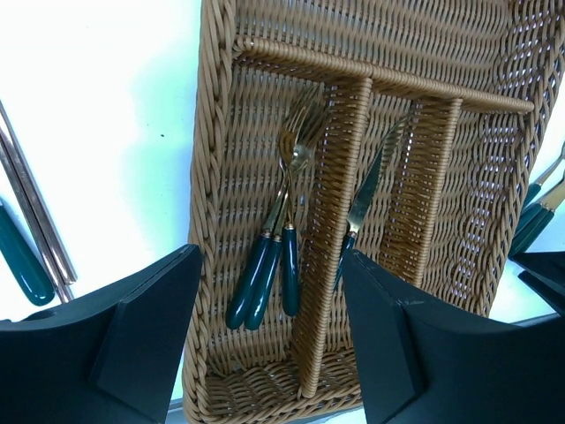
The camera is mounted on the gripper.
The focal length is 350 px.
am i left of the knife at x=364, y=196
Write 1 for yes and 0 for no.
1

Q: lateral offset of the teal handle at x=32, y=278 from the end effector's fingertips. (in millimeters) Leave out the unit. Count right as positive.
-157

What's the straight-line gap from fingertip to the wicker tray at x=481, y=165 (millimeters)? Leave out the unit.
281

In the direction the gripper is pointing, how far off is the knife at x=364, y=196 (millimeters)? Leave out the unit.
125

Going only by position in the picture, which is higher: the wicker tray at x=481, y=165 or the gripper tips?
the wicker tray at x=481, y=165

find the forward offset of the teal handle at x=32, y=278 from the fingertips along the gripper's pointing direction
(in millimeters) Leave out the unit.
26

